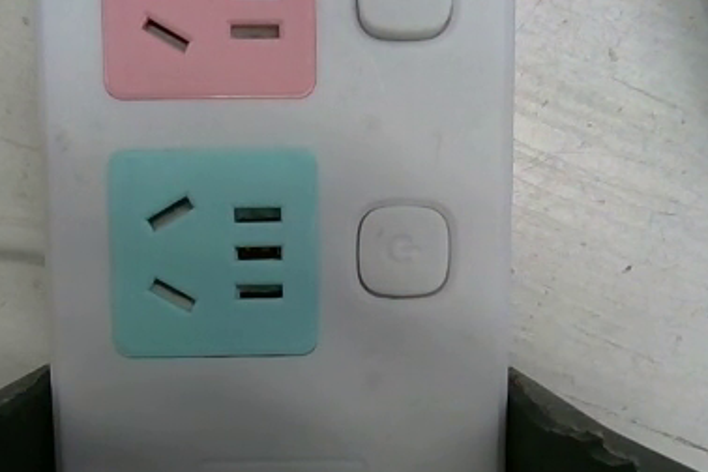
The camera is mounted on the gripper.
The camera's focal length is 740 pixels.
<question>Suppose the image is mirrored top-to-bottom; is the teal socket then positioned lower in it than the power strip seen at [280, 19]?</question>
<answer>No</answer>
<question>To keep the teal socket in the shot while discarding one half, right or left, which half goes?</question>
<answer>Right</answer>
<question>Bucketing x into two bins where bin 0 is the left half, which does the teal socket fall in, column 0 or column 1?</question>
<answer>Column 0</answer>
